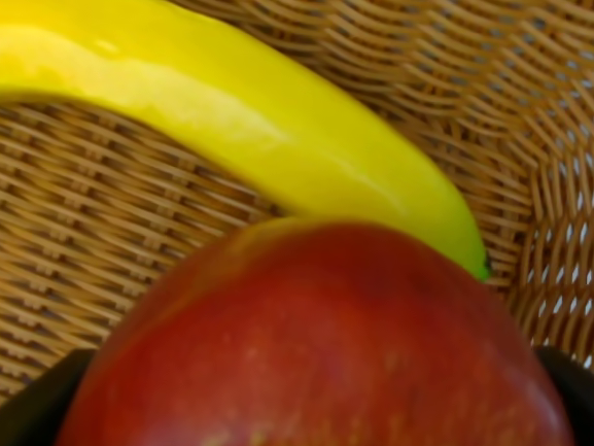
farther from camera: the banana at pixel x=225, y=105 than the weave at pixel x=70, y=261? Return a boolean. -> false
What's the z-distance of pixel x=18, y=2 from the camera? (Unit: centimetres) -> 15 centimetres
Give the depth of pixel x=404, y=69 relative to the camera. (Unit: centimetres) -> 18 centimetres
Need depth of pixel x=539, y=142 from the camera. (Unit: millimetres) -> 185 millimetres
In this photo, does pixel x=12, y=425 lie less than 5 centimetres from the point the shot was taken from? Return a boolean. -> false
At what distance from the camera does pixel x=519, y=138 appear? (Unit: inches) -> 7 inches
